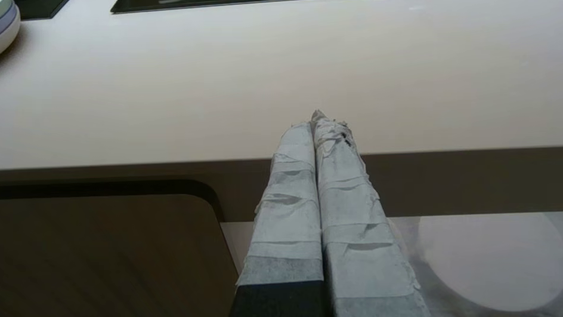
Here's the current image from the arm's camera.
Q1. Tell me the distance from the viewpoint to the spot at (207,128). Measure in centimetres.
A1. Around 30.8 cm

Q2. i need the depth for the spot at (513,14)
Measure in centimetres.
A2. Around 39.0 cm

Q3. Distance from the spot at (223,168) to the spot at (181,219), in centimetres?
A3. Around 8.3 cm

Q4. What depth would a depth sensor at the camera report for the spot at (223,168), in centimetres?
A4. Around 29.0 cm

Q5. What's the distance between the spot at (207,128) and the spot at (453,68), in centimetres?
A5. Around 22.3 cm

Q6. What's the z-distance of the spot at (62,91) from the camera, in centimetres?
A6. Around 35.7 cm

